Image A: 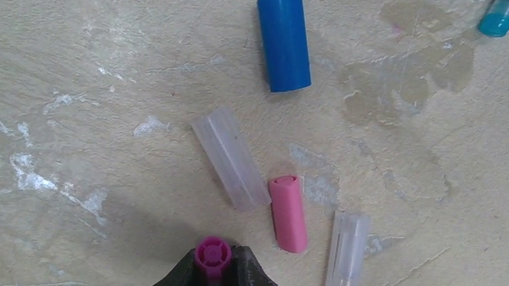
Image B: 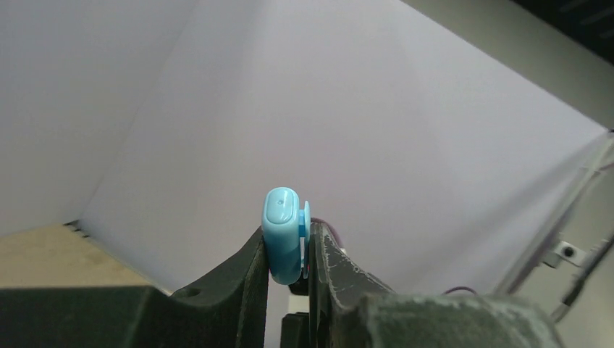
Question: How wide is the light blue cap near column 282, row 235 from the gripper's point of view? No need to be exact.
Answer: The width of the light blue cap near column 282, row 235 is 2 centimetres.

